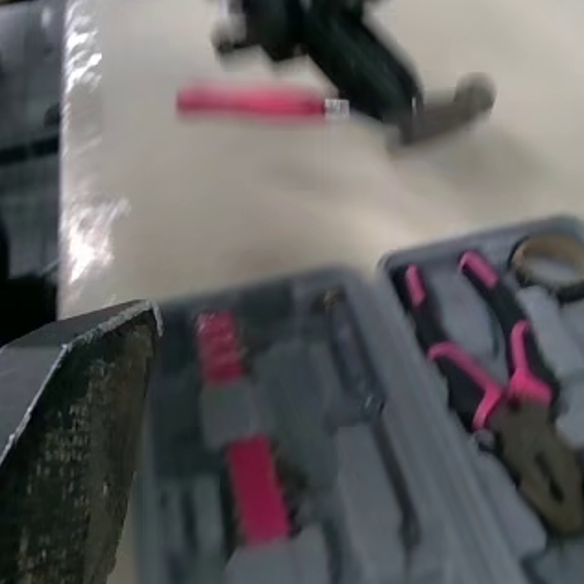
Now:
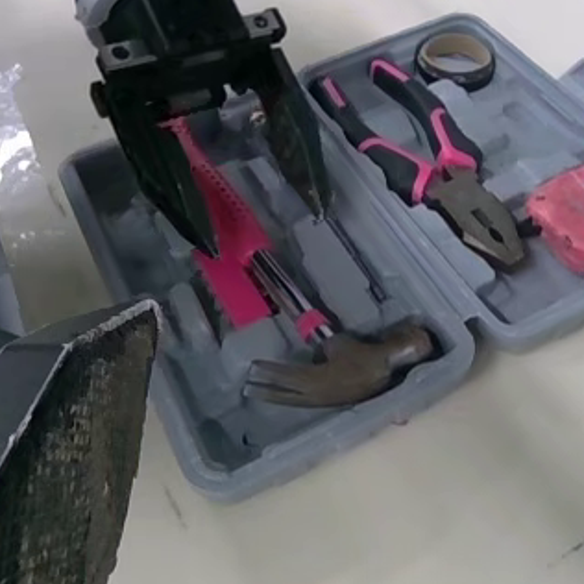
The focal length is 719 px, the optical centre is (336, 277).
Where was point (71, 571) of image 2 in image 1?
on the gripper
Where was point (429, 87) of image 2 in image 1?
[519, 293]
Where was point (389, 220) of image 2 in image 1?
[440, 447]
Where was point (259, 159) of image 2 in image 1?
[322, 348]
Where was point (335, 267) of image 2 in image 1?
[371, 491]
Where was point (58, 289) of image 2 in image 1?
hidden
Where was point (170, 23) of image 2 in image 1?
moved
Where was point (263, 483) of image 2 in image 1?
out of view
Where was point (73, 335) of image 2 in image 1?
on the gripper
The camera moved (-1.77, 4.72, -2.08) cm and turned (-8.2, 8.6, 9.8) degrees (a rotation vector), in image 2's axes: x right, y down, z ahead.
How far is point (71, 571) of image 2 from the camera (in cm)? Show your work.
Same point in image 1: it moves with the camera, so can't triangulate
Depth by eye ~ 7.0 cm
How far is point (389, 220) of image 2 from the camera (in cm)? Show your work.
Same point in image 1: (440, 447)
Lens distortion: small
Without the rotation = (440, 447) rotated by (8.2, -8.6, -9.8) degrees = (348, 330)
Shift in y = 330 - 220 = 110 px
Pixels from centre = 330 - 277 = 53 px
Depth = (focal length * move down - pixels from centre * move ahead) / shift = (719 * 4.72 - 53 * (-2.08)) / 110 = (3393.68 - (-110.24)) / 110 = 3503.92 / 110 = 31.9 cm
